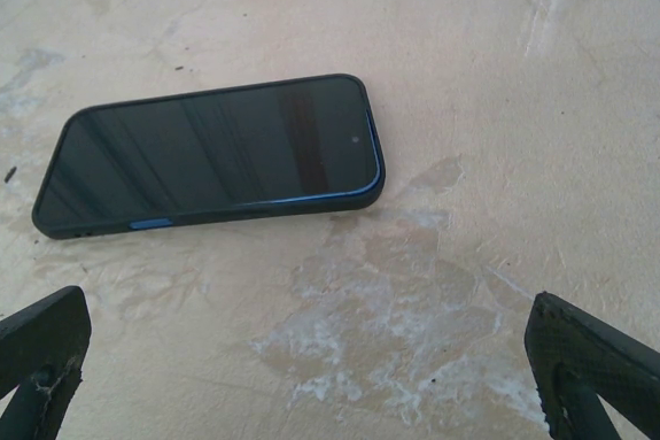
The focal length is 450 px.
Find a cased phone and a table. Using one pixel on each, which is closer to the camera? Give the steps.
Cased phone: pixel (209, 153), depth ≈ 20.2 cm
Table: pixel (479, 15), depth ≈ 26.6 cm
Depths: 20.2 < 26.6
Closer: cased phone
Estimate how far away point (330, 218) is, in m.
0.19
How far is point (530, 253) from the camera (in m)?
0.17
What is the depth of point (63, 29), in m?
0.29
